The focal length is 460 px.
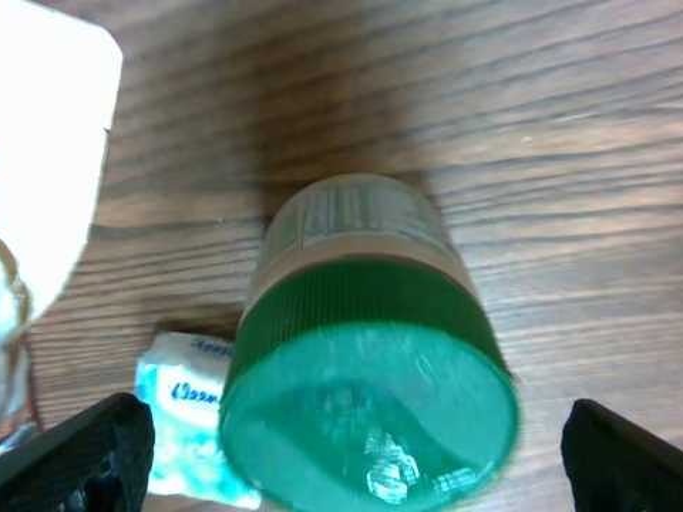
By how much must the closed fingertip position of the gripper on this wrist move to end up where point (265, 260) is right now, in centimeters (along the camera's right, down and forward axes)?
(-2.2, -3.3, 3.3)

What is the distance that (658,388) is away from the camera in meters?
0.208

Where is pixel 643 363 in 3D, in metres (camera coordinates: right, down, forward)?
(0.134, 0.048, 0.200)

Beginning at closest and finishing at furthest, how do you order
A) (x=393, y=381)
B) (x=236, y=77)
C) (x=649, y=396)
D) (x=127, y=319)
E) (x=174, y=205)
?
(x=393, y=381), (x=236, y=77), (x=174, y=205), (x=127, y=319), (x=649, y=396)

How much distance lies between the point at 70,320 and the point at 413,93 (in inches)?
6.22

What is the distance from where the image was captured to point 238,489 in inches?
7.81

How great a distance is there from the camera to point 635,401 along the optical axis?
0.212 meters

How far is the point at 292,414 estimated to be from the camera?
9.4cm

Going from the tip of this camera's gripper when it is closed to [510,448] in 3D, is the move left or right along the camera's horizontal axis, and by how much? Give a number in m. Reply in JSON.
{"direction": "right", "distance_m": 0.035}

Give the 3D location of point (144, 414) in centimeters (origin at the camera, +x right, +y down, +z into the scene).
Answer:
(-4.3, 3.4, 10.1)

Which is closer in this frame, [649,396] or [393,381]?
[393,381]

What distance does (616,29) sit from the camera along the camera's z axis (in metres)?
0.135

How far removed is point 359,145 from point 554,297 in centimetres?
10.0

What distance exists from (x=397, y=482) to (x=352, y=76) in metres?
0.113

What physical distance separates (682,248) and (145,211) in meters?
0.199

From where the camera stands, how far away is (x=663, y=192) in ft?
0.526

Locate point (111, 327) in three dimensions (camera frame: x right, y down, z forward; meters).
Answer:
(-0.093, 0.029, 0.189)

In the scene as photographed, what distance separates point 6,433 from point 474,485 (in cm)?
18.7

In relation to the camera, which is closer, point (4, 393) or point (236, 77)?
point (236, 77)

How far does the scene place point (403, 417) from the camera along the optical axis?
0.093 meters

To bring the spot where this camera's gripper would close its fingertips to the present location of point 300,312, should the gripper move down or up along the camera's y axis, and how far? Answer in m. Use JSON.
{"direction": "up", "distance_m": 0.023}

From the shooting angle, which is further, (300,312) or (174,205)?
(174,205)

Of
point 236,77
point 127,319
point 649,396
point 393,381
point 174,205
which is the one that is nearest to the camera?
point 393,381

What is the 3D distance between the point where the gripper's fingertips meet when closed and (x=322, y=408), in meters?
0.006

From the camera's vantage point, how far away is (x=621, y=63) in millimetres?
139

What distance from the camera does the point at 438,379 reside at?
0.291ft

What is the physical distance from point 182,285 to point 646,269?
18.0 centimetres
